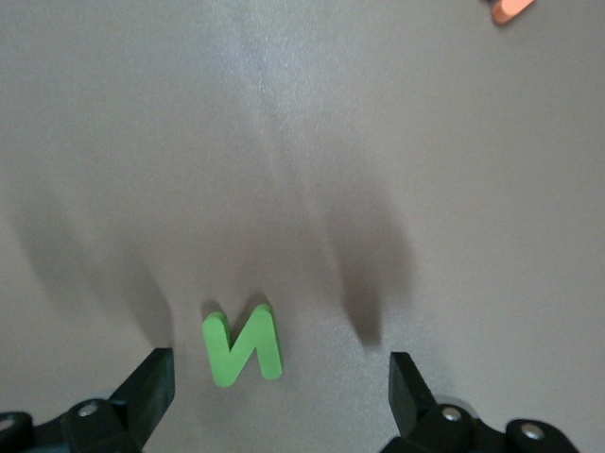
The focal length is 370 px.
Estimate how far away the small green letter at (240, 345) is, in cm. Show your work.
Physical span ≈ 3.0 cm
Edges: (208, 351), (277, 340)
Span in pixels = √((277 - 208)² + (351 - 340)²) = 70 px
Distance = focal length · physical span / span in pixels = 370 · 3.0 / 70 = 15.9 cm
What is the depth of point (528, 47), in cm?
14.7
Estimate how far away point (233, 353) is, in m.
0.16
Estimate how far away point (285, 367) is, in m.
0.16
